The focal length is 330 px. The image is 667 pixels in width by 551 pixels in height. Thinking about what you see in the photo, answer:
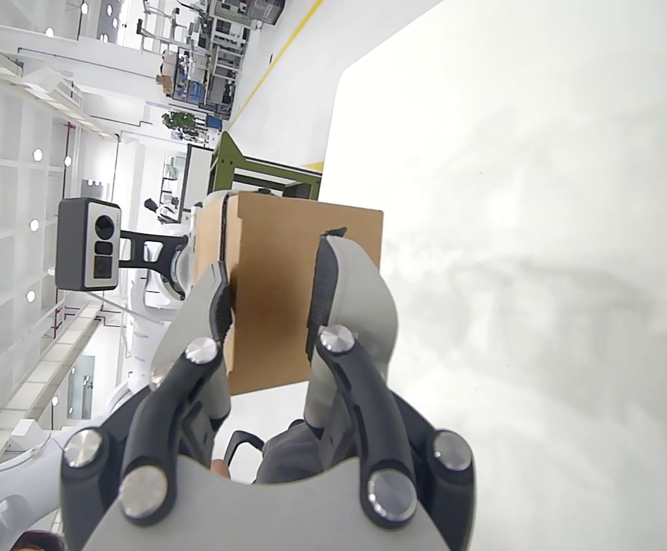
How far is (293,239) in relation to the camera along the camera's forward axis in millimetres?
140

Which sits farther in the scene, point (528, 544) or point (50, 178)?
point (50, 178)

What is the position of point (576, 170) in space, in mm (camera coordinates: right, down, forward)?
(172, -74, 242)

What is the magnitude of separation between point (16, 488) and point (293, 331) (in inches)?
19.43

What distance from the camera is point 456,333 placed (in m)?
0.330

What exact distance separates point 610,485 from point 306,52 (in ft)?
7.207

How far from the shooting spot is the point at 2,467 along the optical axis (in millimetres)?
346

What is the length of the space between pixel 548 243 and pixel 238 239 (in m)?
0.236

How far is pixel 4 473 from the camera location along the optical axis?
0.343 meters

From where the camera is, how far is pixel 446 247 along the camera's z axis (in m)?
0.345

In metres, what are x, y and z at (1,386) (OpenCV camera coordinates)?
(-4.664, 1.604, 3.886)

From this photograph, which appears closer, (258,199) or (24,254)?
(258,199)

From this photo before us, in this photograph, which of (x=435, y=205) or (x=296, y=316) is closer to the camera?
(x=296, y=316)

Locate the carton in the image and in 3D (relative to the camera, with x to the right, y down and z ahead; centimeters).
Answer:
[272,327], at (-2.7, 2.2, 14.2)

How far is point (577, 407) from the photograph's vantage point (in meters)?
0.234

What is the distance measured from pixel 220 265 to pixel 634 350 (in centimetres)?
24.4

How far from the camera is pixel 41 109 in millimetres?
3972

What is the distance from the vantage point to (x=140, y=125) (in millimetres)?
4364
